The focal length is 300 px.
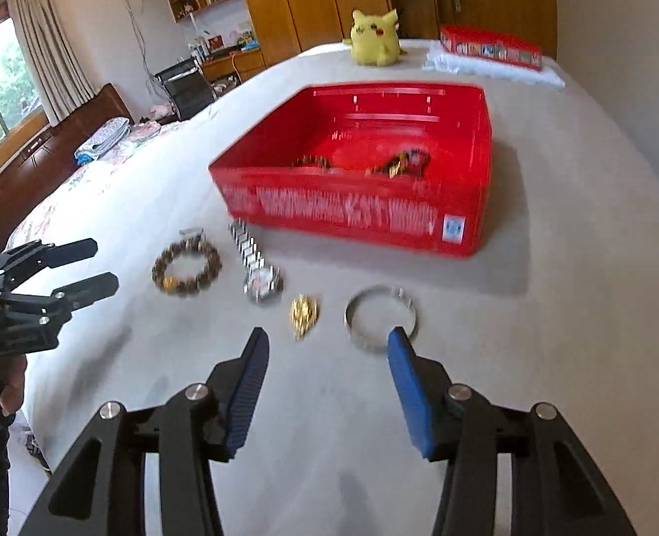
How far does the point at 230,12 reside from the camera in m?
2.215

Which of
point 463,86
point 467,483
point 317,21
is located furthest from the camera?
point 317,21

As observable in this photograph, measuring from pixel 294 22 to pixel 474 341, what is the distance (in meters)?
2.497

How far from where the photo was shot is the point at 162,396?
0.632ft

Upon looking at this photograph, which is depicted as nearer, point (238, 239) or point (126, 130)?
point (238, 239)

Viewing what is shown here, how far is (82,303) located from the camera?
0.158m

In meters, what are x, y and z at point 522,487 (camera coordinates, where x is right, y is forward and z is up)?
(0.047, 0.048, -0.054)

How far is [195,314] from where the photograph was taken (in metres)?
0.239

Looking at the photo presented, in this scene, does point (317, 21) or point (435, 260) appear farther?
point (317, 21)

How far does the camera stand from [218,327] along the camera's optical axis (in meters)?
0.227

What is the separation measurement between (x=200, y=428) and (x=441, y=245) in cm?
20.5

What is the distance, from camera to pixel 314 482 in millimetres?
142

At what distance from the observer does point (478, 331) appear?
0.182 metres

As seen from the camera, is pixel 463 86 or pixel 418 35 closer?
pixel 463 86

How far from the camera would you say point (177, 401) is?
0.070 m

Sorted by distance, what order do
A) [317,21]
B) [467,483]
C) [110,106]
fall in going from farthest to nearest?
[110,106] → [317,21] → [467,483]

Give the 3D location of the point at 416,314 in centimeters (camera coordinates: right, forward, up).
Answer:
(6.0, 20.1, -3.2)

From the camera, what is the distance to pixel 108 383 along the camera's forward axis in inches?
8.11

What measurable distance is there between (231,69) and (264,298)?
9.192 feet

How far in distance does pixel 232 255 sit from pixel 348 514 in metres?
0.236

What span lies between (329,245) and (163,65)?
132.99 inches

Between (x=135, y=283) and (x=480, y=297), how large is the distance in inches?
13.03

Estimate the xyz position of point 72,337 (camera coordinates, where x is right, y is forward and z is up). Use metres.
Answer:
(-0.297, 0.251, -0.082)
